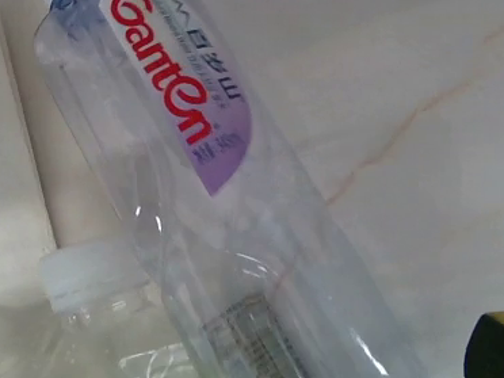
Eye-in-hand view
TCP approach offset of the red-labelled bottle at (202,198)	5.1 cm
